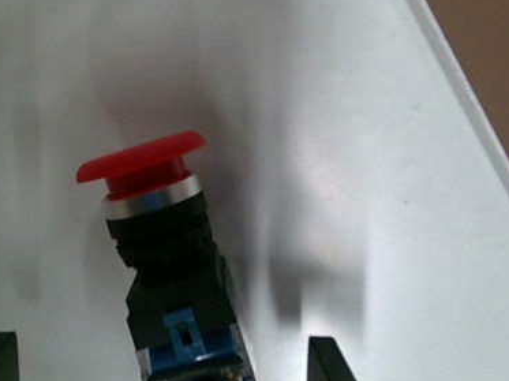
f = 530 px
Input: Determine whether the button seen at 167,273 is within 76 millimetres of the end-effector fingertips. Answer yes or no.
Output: yes
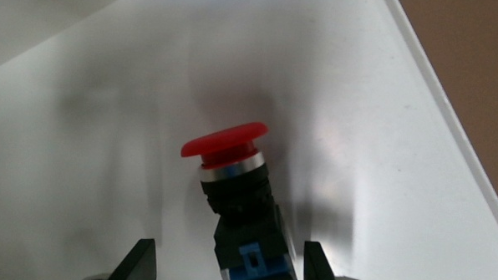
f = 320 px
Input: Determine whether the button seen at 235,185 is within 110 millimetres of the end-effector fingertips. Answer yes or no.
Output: yes
